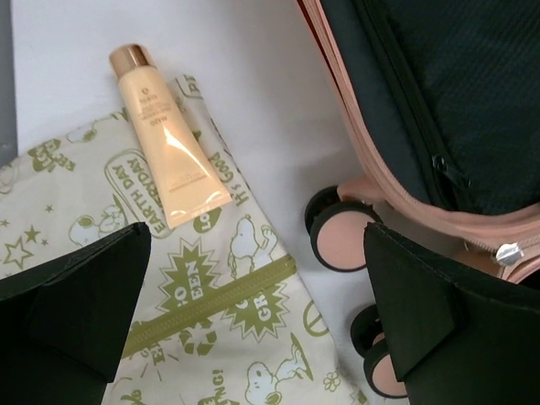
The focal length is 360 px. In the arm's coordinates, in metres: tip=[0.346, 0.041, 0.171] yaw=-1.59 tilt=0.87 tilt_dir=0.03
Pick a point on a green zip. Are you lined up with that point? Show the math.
Green zip: at (147, 334)
Where the gripper would land if lowered vertically: (273, 206)
Gap right in the image ≈ -0.099 m
Gap up in the image ≈ -0.100 m
Image right, in the arm's axes = (cos(yaw), sin(yaw)) = (cos(-1.59), sin(-1.59)) = (-0.019, -1.000)
Image up, in the arm's axes = (-sin(yaw), cos(yaw)) = (1.000, -0.019)
Move = gap right * image right + gap up * image up = -0.099 * (-0.019, -1.000) + (-0.100) * (1.000, -0.019) = (-0.098, 0.101) m
Goal = tip + move = (0.346, 0.041) + (-0.098, 0.101) = (0.248, 0.142) m
Length of the move = sqrt((-0.098)^2 + 0.101^2) = 0.141 m
Lined up (within 0.02 m)? 0.141 >= 0.02, so no
